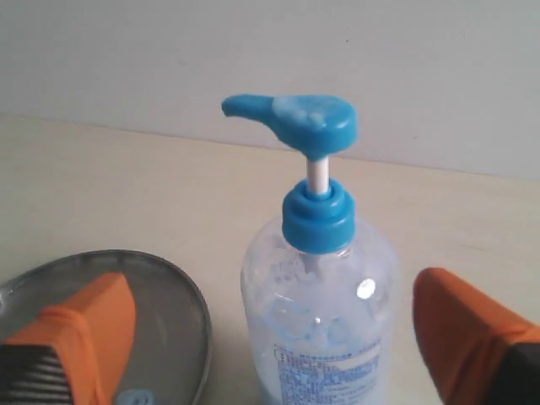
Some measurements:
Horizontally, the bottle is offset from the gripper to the right.
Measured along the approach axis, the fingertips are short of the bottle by 0.07 m.
